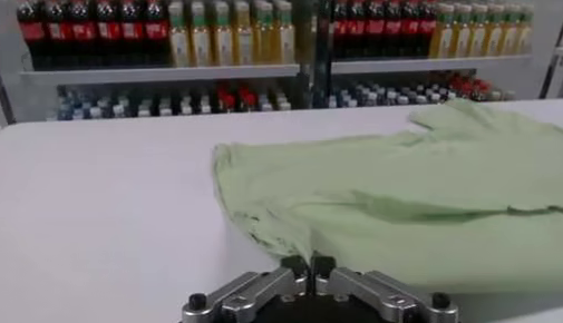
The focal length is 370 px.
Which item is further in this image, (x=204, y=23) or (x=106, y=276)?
(x=204, y=23)

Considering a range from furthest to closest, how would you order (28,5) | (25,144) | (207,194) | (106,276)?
1. (28,5)
2. (25,144)
3. (207,194)
4. (106,276)

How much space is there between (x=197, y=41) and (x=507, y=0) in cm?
136.0

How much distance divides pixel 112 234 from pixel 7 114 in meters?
1.027

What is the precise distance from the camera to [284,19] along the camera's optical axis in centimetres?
126.8

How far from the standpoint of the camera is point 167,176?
16.83 inches

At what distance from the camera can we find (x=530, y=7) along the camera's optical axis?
1434 millimetres

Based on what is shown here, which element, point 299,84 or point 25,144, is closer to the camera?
point 25,144

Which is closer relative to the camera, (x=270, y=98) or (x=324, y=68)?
(x=324, y=68)

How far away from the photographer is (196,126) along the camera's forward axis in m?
0.557

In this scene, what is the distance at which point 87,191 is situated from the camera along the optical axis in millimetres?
396

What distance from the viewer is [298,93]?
1.368m

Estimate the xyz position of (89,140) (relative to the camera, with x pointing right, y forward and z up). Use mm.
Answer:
(-263, 506, 28)

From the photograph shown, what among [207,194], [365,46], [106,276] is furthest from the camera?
[365,46]

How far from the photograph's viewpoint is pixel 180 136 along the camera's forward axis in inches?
20.64

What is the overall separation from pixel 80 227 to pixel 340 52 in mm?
1176

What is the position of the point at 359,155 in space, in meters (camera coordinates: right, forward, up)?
(0.094, 0.441, 0.007)

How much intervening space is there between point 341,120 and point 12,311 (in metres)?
0.471

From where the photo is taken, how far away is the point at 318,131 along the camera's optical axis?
0.548 m

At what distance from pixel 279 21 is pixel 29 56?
80.5cm

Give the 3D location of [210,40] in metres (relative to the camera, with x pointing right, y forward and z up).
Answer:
(-0.237, 1.237, 0.401)

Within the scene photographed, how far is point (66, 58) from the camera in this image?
1.170m

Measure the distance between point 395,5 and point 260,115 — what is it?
989 millimetres
